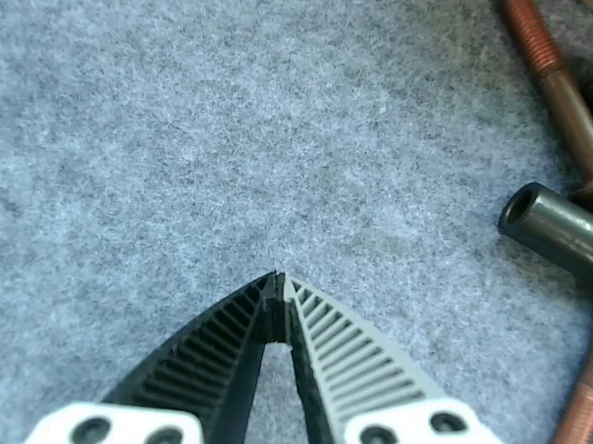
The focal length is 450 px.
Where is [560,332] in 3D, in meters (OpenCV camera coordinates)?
(0.078, 0.033, 0.133)

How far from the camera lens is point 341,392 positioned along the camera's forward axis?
8.2 centimetres

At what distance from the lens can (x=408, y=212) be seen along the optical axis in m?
0.129

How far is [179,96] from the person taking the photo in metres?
0.123

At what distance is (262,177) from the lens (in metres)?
0.125

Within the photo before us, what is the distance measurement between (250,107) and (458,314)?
0.276 feet

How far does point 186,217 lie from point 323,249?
0.129 feet

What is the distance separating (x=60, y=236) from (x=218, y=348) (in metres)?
0.057

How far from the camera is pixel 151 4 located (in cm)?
12.2

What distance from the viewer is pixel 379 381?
84mm

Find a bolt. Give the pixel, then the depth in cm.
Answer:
(563, 81), 12.5 cm

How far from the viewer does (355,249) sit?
0.417 ft

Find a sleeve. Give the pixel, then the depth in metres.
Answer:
(563, 241), 0.117 metres

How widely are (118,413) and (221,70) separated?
9.0 centimetres

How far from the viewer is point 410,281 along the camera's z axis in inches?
5.06

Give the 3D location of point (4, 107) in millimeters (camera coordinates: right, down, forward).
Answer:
(-79, -31, 119)
